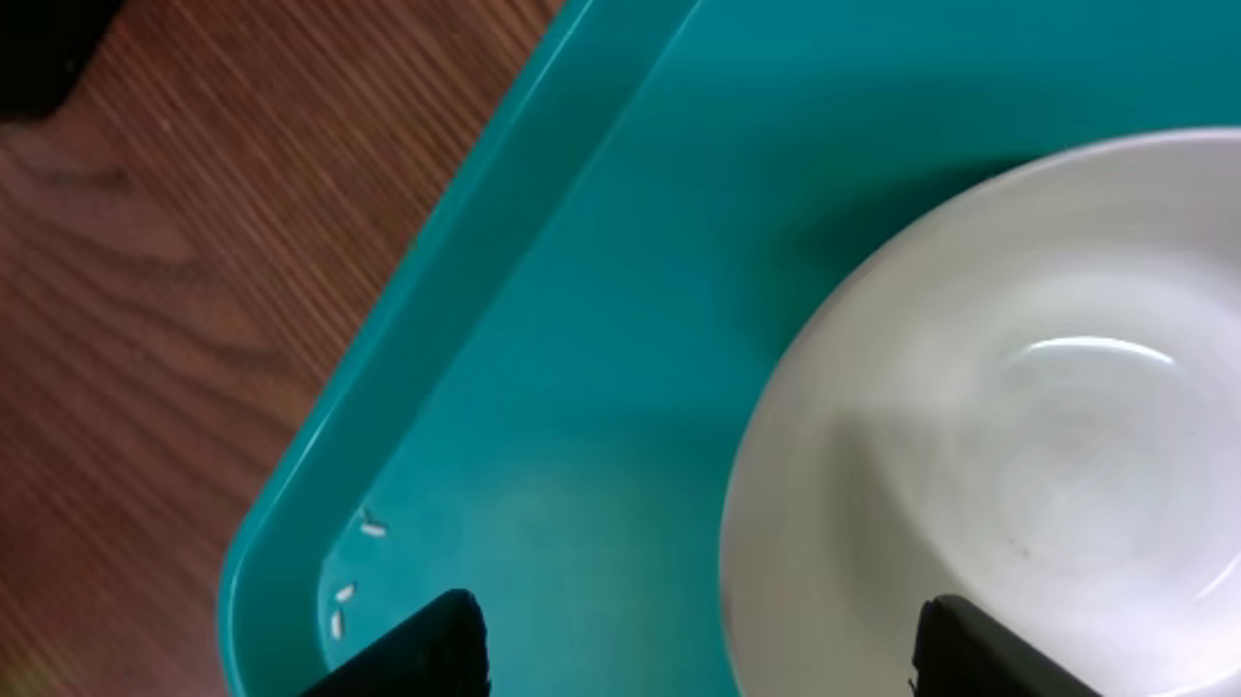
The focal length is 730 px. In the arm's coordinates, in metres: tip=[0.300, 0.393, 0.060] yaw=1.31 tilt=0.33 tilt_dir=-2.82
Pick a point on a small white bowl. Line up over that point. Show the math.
Small white bowl: pixel (1090, 431)
Spot straight below the gripper: (755, 488)
Error right in the picture ≈ 0.063 m
Error up in the picture ≈ 0.018 m
Picture right, in the arm's axes = (cos(yaw), sin(yaw)) = (cos(1.31), sin(1.31)) = (0.258, 0.966)
Picture up, in the arm's axes = (-sin(yaw), cos(yaw)) = (-0.966, 0.258)
Move = error right × picture right + error up × picture up = 0.063 × (0.258, 0.966) + 0.018 × (-0.966, 0.258) = (-0.001, 0.066) m
New position = tip + move = (0.300, 0.393) + (-0.001, 0.066) = (0.299, 0.459) m
Distance to move = √((-0.001)² + 0.066²) = 0.066 m
Already lined up (within 0.02 m)? 0.066 ≥ 0.02, so no
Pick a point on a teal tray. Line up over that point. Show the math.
Teal tray: pixel (759, 104)
Spot straight below the gripper: (755, 488)
Error right in the picture ≈ 0.000 m
Error up in the picture ≈ 0.078 m
Picture right, in the arm's axes = (cos(yaw), sin(yaw)) = (cos(1.31), sin(1.31)) = (0.258, 0.966)
Picture up, in the arm's axes = (-sin(yaw), cos(yaw)) = (-0.966, 0.258)
Move = error right × picture right + error up × picture up = 0.000 × (0.258, 0.966) + 0.078 × (-0.966, 0.258) = (-0.075, 0.020) m
New position = tip + move = (0.300, 0.393) + (-0.075, 0.020) = (0.225, 0.413) m
Distance to move = √((-0.075)² + 0.020²) = 0.078 m
Already lined up (within 0.02 m)? 0.078 ≥ 0.02, so no
